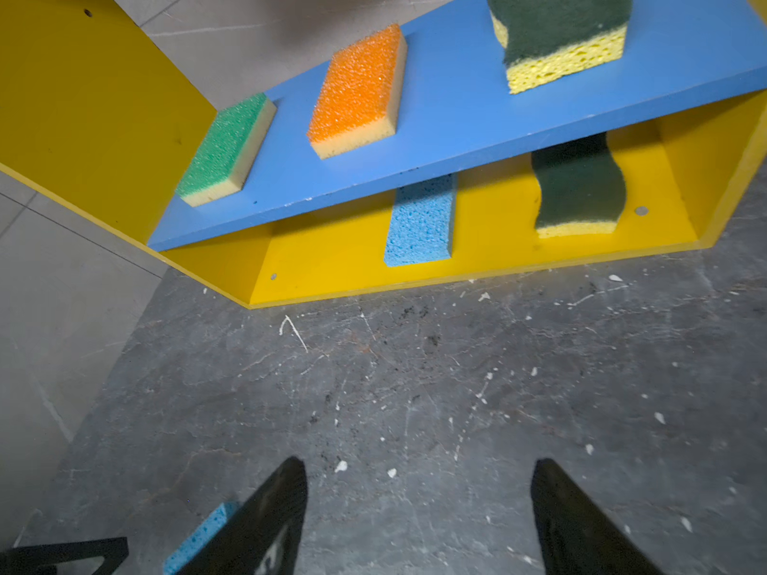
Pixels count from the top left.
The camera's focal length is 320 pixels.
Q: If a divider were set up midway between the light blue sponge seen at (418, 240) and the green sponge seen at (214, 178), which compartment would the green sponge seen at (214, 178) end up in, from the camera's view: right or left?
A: Left.
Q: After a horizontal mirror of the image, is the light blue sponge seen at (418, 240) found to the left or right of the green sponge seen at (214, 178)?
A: Left.
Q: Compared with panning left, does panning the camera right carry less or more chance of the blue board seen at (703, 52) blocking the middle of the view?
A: More.
